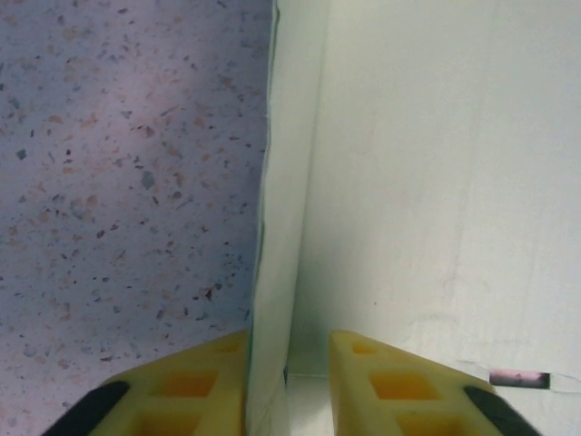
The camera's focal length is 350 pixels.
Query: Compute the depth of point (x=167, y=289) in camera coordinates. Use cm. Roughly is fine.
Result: 11 cm
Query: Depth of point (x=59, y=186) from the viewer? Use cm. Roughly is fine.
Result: 11 cm
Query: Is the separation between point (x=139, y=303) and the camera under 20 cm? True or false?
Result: true
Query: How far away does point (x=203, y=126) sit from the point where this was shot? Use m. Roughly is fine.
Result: 0.10 m
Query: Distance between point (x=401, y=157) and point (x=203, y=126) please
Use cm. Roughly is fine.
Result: 6 cm
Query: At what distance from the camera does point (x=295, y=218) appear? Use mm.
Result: 100 mm
